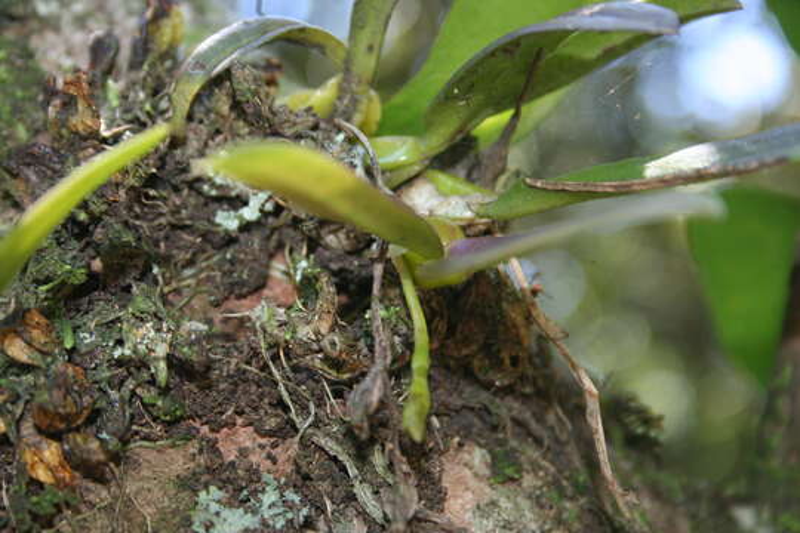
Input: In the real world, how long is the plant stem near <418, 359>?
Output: About 4.3 cm.
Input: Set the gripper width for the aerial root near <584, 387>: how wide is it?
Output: About 0.3 cm.
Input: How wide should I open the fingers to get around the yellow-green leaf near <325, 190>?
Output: About 1.1 cm.
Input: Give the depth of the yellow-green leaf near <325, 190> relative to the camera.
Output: About 17.0 cm.
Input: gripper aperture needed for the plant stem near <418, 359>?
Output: About 0.4 cm.
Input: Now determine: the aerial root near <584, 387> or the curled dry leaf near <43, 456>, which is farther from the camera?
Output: The aerial root.
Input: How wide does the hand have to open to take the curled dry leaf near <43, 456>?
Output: About 0.9 cm.
